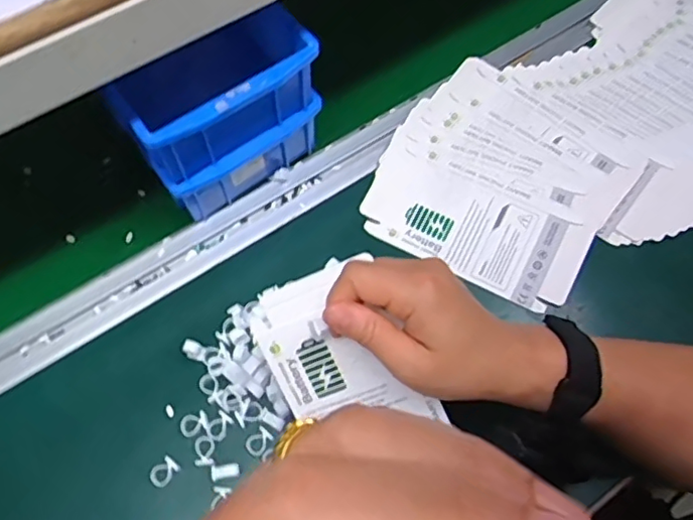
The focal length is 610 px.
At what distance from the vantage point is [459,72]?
53.1 cm

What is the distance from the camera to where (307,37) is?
408 mm

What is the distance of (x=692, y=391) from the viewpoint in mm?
362

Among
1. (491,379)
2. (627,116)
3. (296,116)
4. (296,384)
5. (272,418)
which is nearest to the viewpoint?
(491,379)

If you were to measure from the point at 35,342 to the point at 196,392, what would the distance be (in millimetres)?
133

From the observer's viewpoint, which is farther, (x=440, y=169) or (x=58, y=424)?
(x=440, y=169)

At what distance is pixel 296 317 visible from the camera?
370 mm

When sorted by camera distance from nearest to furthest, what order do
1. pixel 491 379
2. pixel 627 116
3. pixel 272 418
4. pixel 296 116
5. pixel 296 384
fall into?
pixel 491 379 < pixel 296 384 < pixel 272 418 < pixel 296 116 < pixel 627 116

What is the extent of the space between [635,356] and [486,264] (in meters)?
0.133

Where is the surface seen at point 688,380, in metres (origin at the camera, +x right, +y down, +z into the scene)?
(0.206, 0.073, 0.368)

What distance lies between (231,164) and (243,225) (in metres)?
0.064

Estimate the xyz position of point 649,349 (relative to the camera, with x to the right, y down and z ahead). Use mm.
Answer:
(191, 56, 385)

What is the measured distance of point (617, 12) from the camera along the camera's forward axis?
57.2cm

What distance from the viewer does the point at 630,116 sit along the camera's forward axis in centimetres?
51.0

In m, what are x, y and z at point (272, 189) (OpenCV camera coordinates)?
(-0.062, -0.058, 0.509)

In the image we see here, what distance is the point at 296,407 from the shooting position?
0.383 metres

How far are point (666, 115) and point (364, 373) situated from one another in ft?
1.145

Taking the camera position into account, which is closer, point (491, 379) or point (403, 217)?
point (491, 379)

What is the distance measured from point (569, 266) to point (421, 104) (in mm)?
183

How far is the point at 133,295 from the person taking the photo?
18.45 inches

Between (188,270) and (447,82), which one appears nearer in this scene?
(188,270)

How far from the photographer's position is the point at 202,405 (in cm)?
42.1

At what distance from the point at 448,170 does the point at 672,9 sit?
275 mm
